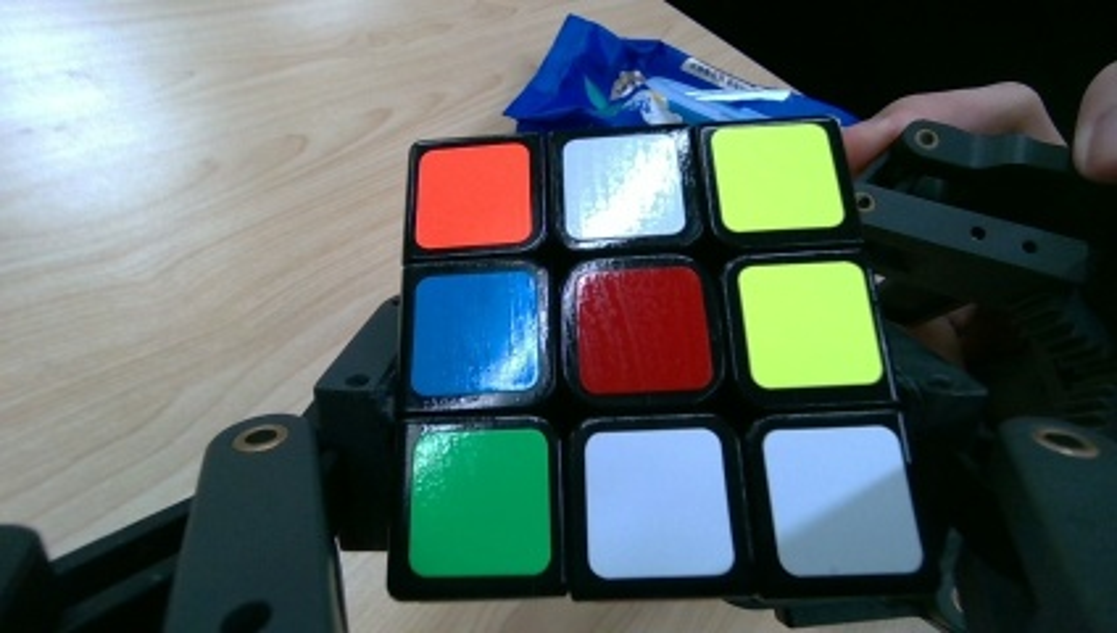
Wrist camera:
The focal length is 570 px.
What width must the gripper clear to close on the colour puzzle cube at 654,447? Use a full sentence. To fit around the colour puzzle cube at 654,447, the fingers should spread 0.061 m.
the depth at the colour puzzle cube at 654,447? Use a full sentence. The camera depth at the colour puzzle cube at 654,447 is 0.069 m.
